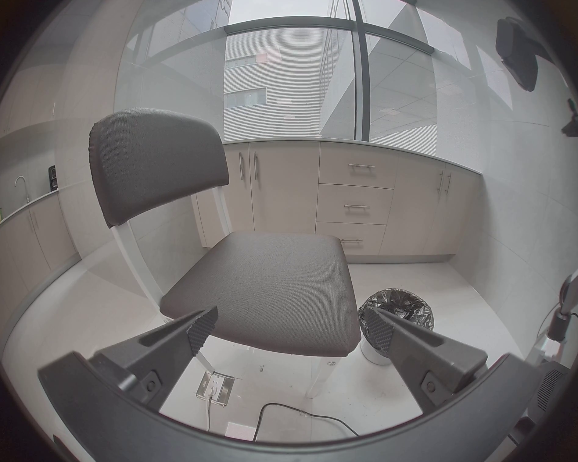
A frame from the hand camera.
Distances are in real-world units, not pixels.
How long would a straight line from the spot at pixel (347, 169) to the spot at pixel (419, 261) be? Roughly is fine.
Approximately 96 cm.
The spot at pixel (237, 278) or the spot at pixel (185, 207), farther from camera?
The spot at pixel (185, 207).
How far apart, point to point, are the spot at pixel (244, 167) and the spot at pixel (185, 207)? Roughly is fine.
Approximately 43 cm.
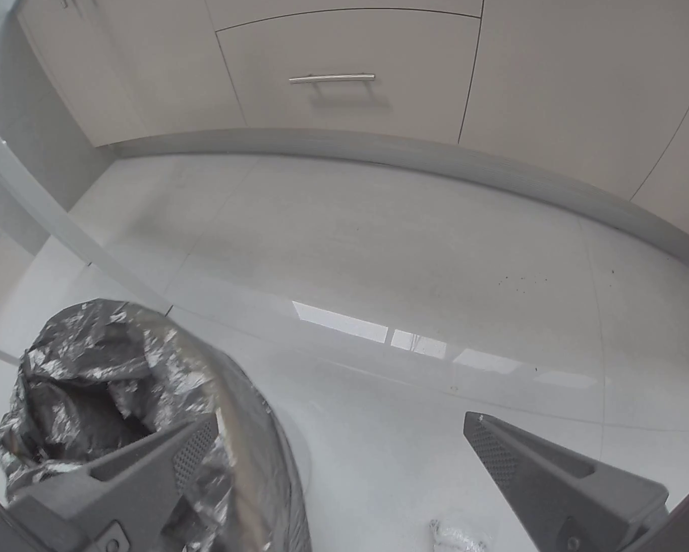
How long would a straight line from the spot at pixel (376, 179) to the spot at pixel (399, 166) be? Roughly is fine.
Approximately 7 cm.
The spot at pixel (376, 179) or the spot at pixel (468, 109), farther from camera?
The spot at pixel (376, 179).
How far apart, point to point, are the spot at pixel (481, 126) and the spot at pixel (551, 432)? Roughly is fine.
Approximately 48 cm.
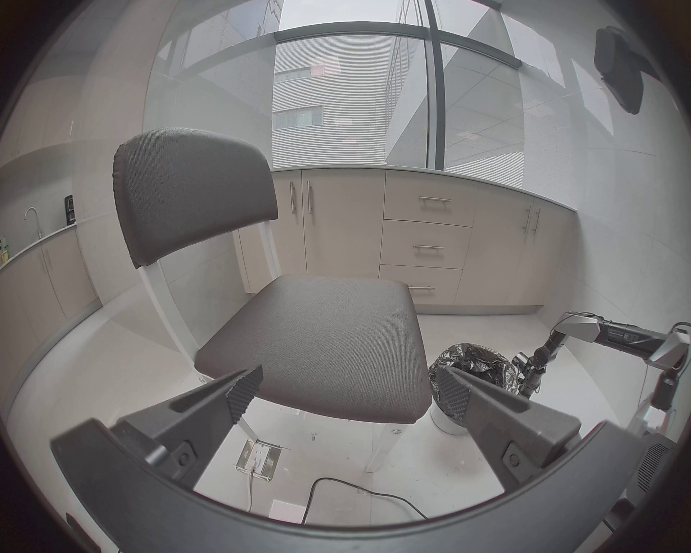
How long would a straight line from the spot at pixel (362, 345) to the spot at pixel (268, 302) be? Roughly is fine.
Approximately 23 cm.
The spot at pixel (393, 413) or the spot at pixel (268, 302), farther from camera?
The spot at pixel (268, 302).
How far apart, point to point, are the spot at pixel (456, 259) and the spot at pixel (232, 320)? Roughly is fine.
Approximately 97 cm.
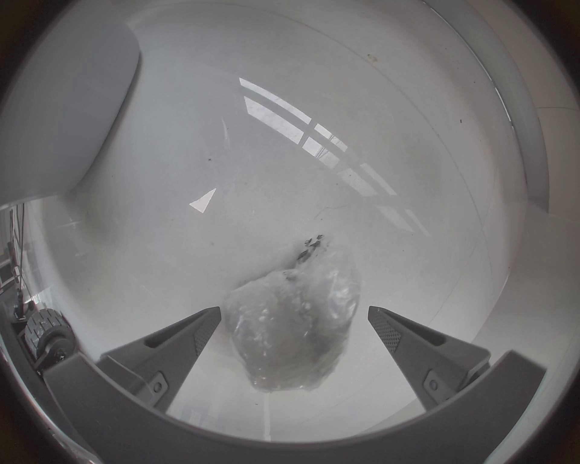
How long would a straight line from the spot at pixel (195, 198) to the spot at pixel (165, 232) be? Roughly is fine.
Approximately 3 cm.
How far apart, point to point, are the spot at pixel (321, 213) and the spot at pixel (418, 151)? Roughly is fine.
Approximately 12 cm.
